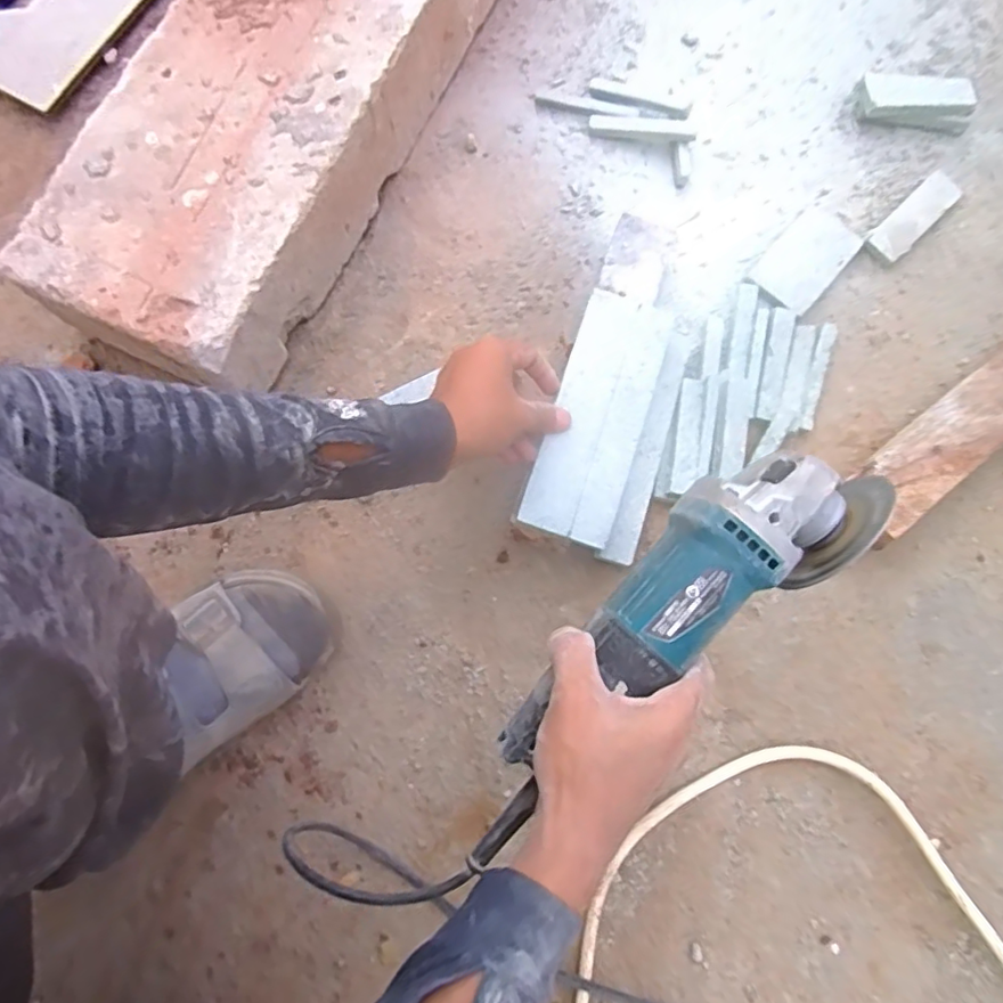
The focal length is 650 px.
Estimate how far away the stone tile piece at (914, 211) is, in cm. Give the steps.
Opposite edges: (874, 256), (953, 181)
True size ~ 9.8 cm
Apparent size = sqrt((953 - 874)**2 + (256 - 181)**2) = 109 px
Distance from the camera = focal length * true size / apparent size = 650 * 9.8 / 109 = 58.4 cm
